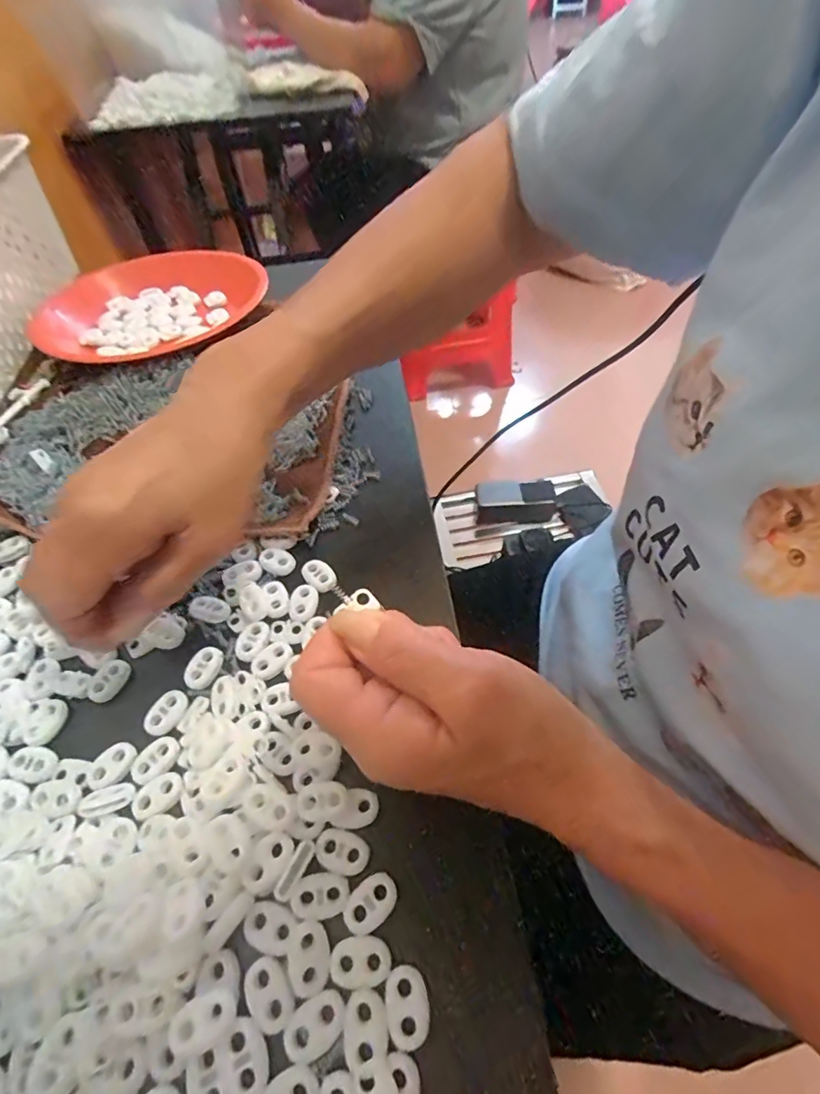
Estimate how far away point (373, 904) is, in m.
0.20
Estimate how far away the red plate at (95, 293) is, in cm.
45.7
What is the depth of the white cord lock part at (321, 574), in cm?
28.7
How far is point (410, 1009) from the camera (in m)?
0.18
